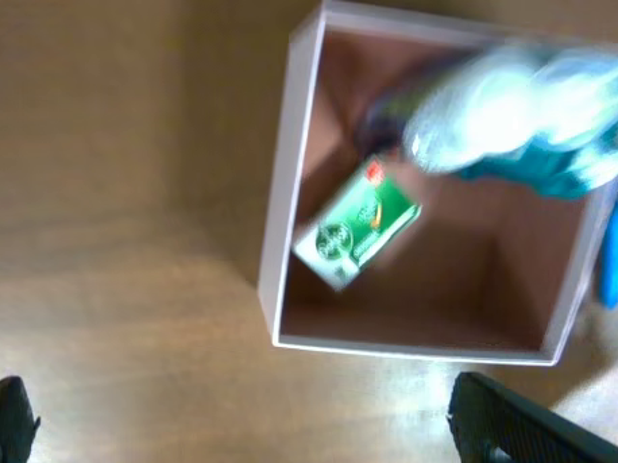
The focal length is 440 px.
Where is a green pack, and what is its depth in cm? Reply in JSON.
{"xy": [367, 215], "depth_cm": 31.8}
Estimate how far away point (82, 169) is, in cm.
32.5
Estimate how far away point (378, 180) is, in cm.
31.4
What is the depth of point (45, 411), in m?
0.372
